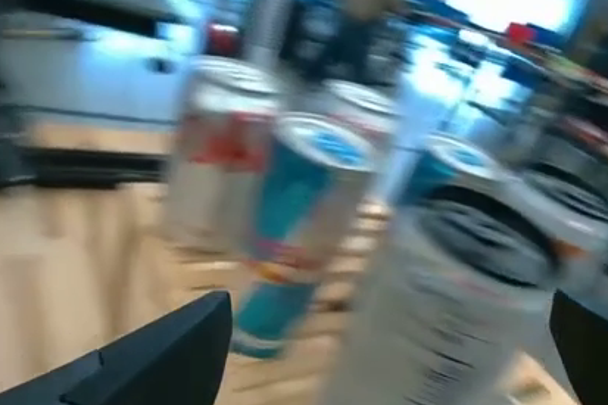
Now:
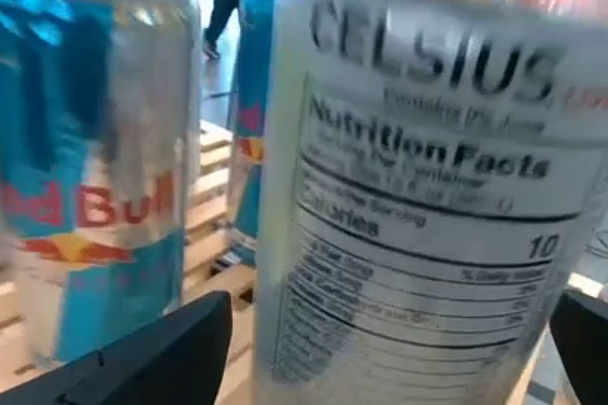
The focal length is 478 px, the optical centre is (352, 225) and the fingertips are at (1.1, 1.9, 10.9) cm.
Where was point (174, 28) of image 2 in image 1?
[360, 182]
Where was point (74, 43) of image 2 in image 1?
[310, 177]
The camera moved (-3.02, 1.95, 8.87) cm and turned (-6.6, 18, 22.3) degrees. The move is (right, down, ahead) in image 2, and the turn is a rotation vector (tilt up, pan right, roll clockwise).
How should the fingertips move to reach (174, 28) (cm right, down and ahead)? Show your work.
In image 1: (360, 182)
Lens distortion: small
Corrected for the turn = (360, 182) rotated by (6.6, -18, -22.3) degrees = (178, 154)
Shift in y = 154 − 28 = 126 px
Pixels from centre = 154 − 225 = -71 px
Depth = (focal length × move down − pixels from centre × move ahead) ÷ shift = (478 × 1.95 − (-71) × 8.87) ÷ 126 = (932.1 − (-629.77)) ÷ 126 = 1561.87 ÷ 126 = 12.4 cm
Right of the camera = (x − centre x) × depth ÷ focal length = (174 − 352) × 12.4 ÷ 478 = -4.6 cm
Down from the camera = (y − centre y) × depth ÷ focal length = (28 − 225) × 12.4 ÷ 478 = -5.1 cm
From the fingertips = (right, down, depth) − fingertips = (-4.6, -5.1, 12.4) − (1.1, 1.9, 10.9) = (-5.7, -7.0, 1.5) cm
Would the fingertips close on that exact spot? no
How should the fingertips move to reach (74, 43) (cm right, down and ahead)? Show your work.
In image 1: (310, 177)
Lens distortion: small
Corrected for the turn = (310, 177) rotated by (6.6, -18, -22.3) degrees = (122, 168)
Shift in y = 168 − 43 = 125 px
Pixels from centre = 168 − 225 = -57 px
Depth = (focal length × move down − pixels from centre × move ahead) ÷ shift = (478 × 1.95 − (-57) × 8.87) ÷ 125 = (932.1 − (-505.59)) ÷ 125 = 1437.69 ÷ 125 = 11.5 cm
Right of the camera = (x − centre x) × depth ÷ focal length = (74 − 352) × 11.5 ÷ 478 = -6.7 cm
Down from the camera = (y − centre y) × depth ÷ focal length = (43 − 225) × 11.5 ÷ 478 = -4.4 cm
From the fingertips = (right, down, depth) − fingertips = (-6.7, -4.4, 11.5) − (1.1, 1.9, 10.9) = (-7.8, -6.3, 0.6) cm
Would the fingertips close on that exact spot? no
